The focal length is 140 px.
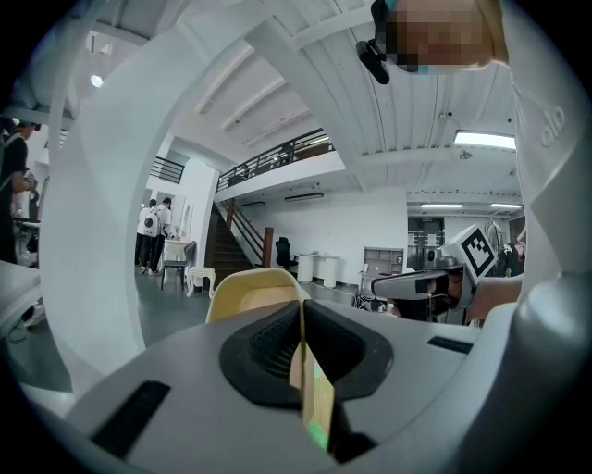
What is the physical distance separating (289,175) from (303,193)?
1.194 m

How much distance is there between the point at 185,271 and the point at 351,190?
4237 mm

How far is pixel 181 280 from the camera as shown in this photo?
1.926m

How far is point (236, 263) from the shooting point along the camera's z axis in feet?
10.371

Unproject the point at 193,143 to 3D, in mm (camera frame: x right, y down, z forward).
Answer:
(-4354, -3770, 4365)

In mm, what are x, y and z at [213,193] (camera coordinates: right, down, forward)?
(-1456, -693, 2111)

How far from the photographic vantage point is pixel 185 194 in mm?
3040

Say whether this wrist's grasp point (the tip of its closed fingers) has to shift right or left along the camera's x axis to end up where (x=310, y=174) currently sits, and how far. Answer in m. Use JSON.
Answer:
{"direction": "right", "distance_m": 0.239}

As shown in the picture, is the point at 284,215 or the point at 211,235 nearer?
the point at 211,235

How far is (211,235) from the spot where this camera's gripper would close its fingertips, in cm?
250.9

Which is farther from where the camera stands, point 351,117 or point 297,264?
point 297,264

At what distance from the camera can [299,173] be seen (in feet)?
9.680

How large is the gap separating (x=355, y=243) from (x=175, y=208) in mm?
4740

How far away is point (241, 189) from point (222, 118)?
400.1cm

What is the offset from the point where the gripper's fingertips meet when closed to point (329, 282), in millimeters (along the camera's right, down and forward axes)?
(736, 1125, 3067)

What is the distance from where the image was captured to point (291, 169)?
3085 mm

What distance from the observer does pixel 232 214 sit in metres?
4.442

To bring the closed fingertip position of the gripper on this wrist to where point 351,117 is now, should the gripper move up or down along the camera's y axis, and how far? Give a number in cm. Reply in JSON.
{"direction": "up", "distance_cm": 162.2}

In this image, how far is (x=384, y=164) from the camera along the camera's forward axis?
6.875 ft

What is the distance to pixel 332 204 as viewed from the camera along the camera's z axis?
3848 millimetres

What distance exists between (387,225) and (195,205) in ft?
13.909

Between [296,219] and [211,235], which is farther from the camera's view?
[296,219]

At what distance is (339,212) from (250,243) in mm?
2594

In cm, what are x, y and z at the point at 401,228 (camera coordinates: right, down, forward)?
(243.9, -12.7, 285.1)

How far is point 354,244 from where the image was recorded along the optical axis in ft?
11.150

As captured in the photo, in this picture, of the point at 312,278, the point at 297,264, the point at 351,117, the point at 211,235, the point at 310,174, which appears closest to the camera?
the point at 351,117

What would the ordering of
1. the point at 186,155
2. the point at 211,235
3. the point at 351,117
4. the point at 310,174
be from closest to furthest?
1. the point at 351,117
2. the point at 211,235
3. the point at 310,174
4. the point at 186,155
